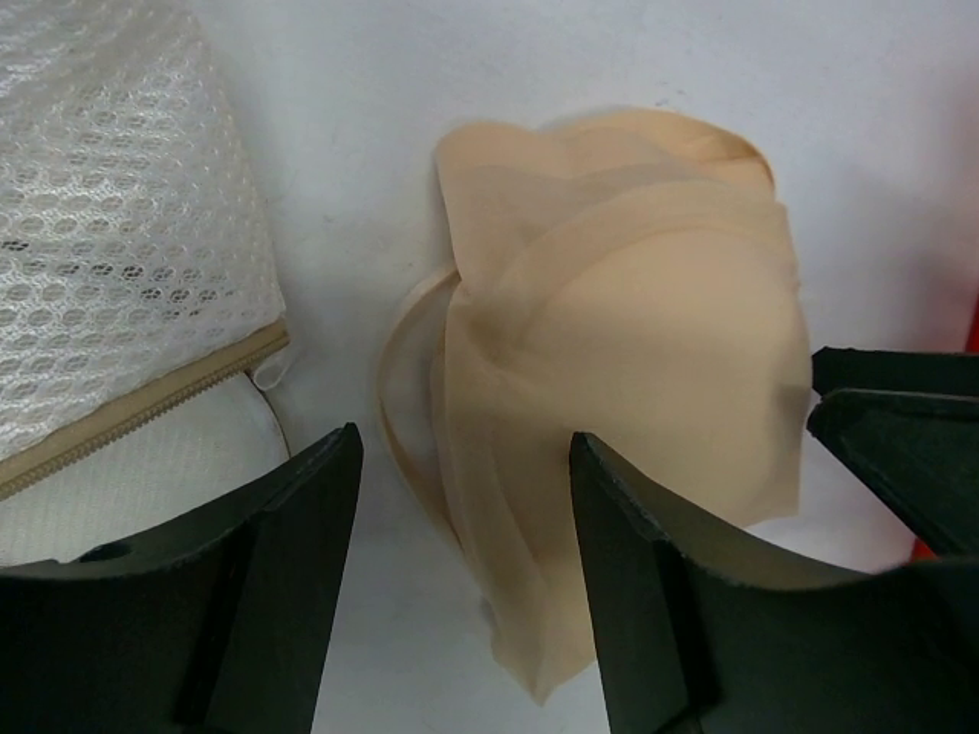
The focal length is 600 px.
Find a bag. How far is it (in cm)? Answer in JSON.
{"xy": [623, 306], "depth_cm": 16.3}
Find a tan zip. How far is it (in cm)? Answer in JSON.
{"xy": [130, 412], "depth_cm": 10.8}
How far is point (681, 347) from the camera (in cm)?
17.1
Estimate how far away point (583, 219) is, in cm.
15.8
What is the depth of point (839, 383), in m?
0.219
